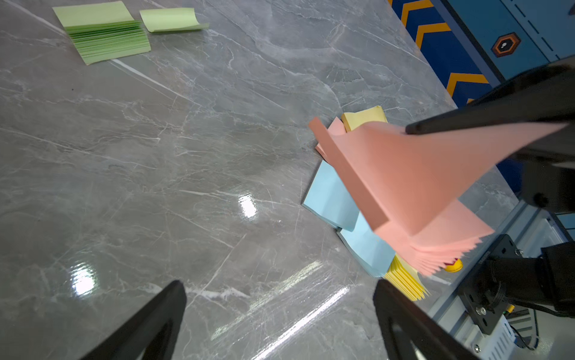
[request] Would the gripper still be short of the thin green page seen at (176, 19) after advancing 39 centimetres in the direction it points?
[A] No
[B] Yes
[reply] [A] No
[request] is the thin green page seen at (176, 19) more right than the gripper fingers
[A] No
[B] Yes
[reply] [A] No
